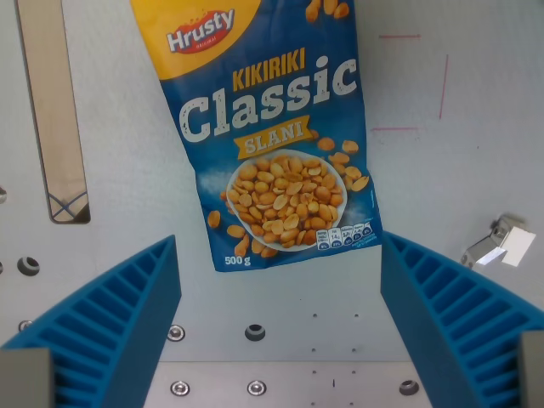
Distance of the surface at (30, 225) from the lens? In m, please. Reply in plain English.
The surface at (30, 225) sits 0.419 meters from the camera.
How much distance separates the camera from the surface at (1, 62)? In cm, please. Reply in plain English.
Looking through the camera, the surface at (1, 62) is about 36.5 centimeters away.
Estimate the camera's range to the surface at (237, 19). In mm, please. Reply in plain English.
Seen from the camera, the surface at (237, 19) lies at a depth of 319 millimeters.
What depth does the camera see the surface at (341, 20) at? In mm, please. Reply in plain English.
Along the camera's viewing axis, the surface at (341, 20) is 325 millimeters out.
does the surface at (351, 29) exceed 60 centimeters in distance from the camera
nope
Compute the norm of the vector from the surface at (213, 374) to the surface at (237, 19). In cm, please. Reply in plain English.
Straight-line distance, the surface at (213, 374) to the surface at (237, 19): 32.0 centimeters.
